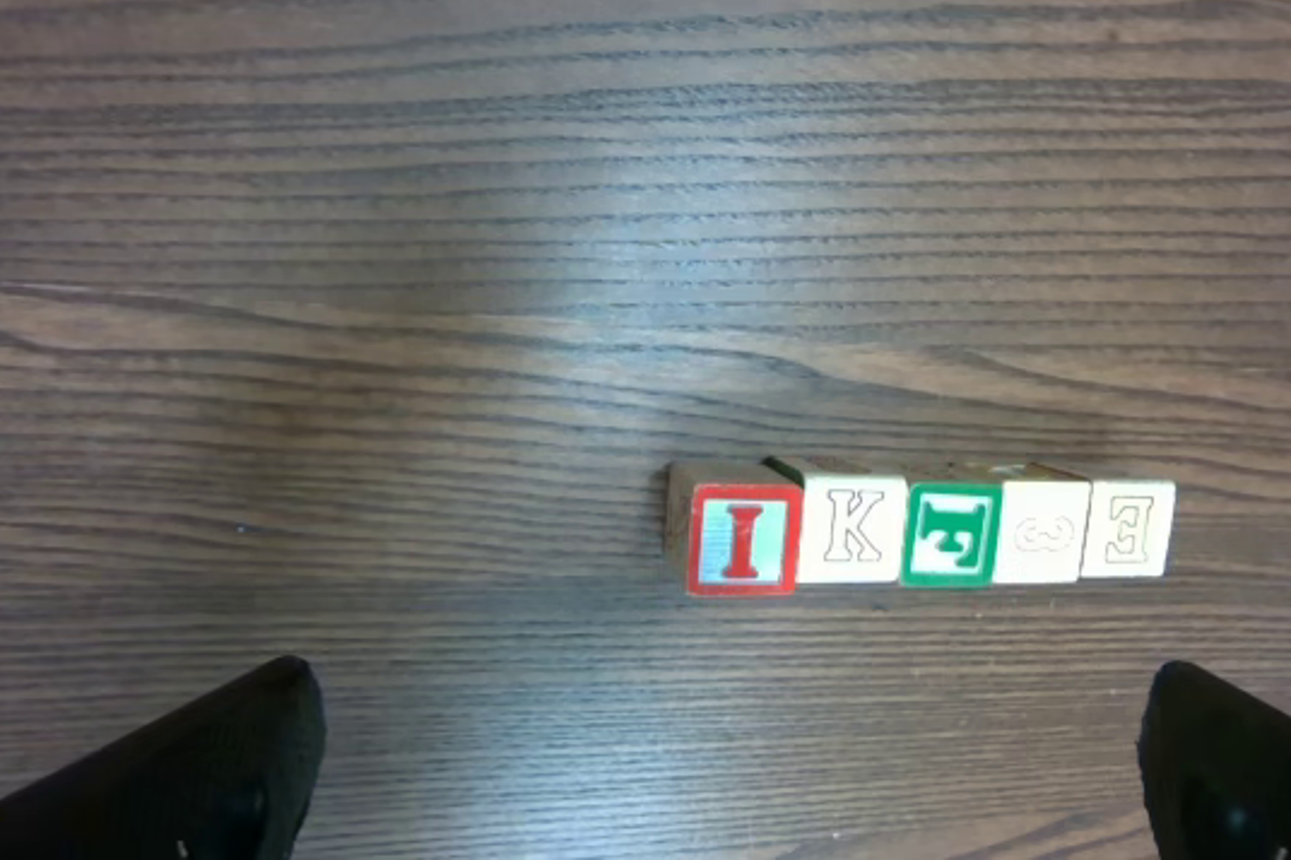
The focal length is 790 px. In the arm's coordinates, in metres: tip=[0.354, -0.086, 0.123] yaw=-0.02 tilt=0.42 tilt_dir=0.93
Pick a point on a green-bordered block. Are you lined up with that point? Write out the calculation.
Green-bordered block: at (955, 509)
Going straight down, the gripper lands at: (598, 492)
Offset right in the picture ≈ 0.095 m
Offset up in the picture ≈ -0.002 m
Picture right, in the arm's axes = (cos(yaw), sin(yaw)) = (cos(-0.02), sin(-0.02)) = (1.000, -0.020)
Picture up, in the arm's axes = (-sin(yaw), cos(yaw)) = (0.020, 1.000)
Move = offset right * picture right + offset up * picture up = 0.095 * (1.000, -0.020) + (-0.002) * (0.020, 1.000) = (0.095, -0.004) m
Goal = tip + move = (0.354, -0.086) + (0.095, -0.004) = (0.449, -0.090) m
Distance to move = sqrt(0.095^2 + (-0.004)^2) = 0.095 m
Lined up (within 0.02 m)? 0.095 >= 0.02, so no
